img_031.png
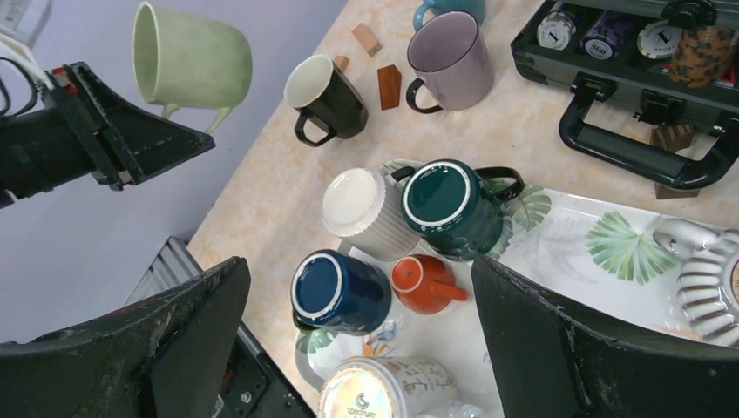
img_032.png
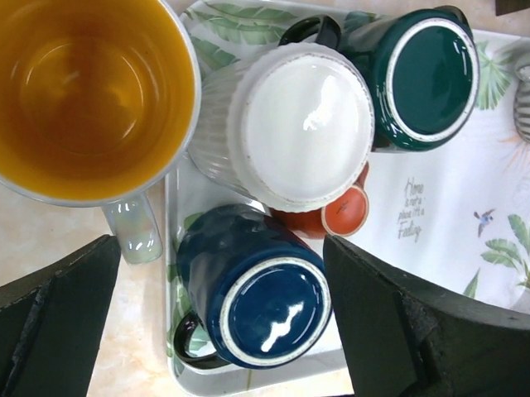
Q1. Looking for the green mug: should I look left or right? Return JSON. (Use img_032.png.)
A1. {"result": "right"}

